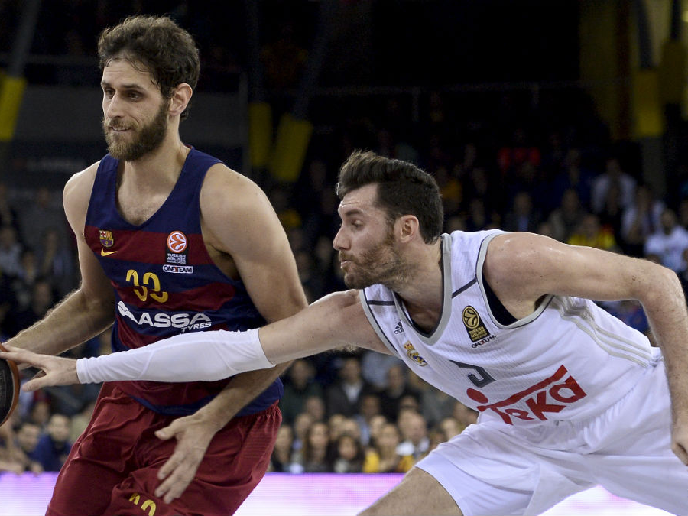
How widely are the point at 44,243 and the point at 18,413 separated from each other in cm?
439

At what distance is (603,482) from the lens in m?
7.40

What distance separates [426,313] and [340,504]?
5399 mm

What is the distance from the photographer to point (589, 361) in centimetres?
695

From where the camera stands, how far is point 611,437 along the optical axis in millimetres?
7084

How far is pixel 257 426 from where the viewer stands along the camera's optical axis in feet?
23.2

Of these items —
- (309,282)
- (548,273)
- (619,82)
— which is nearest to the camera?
(548,273)

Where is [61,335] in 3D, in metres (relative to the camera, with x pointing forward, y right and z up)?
(7.51, -1.06, -0.29)

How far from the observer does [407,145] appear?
2529 centimetres

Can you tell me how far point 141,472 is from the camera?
22.1ft

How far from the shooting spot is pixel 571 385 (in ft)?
22.9

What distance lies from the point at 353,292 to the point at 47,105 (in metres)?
18.9

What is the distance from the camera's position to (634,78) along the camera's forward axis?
24239 mm

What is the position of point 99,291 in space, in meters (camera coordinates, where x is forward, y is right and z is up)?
(7.54, -0.92, -0.13)

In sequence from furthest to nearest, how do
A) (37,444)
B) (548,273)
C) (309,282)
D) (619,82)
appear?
1. (619,82)
2. (309,282)
3. (37,444)
4. (548,273)

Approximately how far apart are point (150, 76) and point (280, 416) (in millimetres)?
1514

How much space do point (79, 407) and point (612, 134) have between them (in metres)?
12.4

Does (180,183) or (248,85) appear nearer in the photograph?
(180,183)

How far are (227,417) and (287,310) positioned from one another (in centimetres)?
45

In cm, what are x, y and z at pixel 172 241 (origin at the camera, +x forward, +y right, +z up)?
(663, -57, 5)

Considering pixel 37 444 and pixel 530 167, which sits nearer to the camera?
pixel 37 444

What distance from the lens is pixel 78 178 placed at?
23.6 feet
